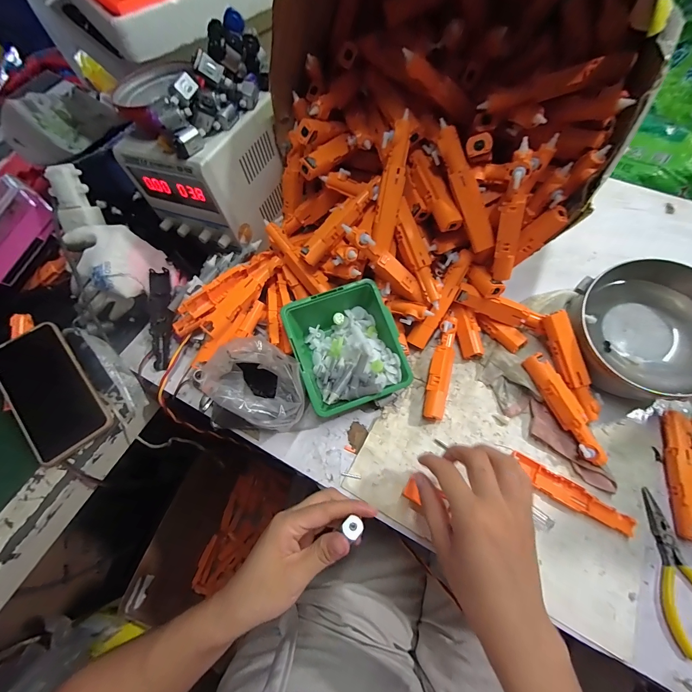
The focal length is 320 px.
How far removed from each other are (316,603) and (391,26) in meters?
0.66

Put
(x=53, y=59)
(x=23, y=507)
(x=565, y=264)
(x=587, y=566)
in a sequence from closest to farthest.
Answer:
1. (x=587, y=566)
2. (x=23, y=507)
3. (x=565, y=264)
4. (x=53, y=59)

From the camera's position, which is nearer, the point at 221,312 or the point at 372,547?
the point at 221,312

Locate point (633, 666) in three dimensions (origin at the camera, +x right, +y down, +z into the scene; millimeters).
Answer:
(239, 266, 267)

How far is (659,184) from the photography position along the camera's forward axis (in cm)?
48.9

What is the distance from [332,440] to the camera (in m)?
0.35

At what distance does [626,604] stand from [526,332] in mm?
265

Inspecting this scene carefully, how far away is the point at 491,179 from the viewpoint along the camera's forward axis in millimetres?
327

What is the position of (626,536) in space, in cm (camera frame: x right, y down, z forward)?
(26.6, 18.0, 30.5)

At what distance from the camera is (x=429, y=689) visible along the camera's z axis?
33.7 centimetres

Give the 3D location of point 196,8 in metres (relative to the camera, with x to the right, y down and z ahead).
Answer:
(-0.175, -0.395, 0.377)

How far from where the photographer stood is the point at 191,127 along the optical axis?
298 millimetres

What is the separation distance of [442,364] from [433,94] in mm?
267

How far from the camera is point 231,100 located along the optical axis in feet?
1.05

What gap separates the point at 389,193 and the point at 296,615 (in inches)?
19.04

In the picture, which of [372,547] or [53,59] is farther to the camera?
[53,59]

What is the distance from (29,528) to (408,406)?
0.42 meters

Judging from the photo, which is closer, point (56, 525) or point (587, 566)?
point (587, 566)

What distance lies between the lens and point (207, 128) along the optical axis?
0.31 meters

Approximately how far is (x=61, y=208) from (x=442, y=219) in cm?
44.5

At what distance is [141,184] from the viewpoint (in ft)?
1.23

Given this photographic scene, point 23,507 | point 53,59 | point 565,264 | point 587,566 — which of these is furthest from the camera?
point 53,59

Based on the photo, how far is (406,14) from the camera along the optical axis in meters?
0.34
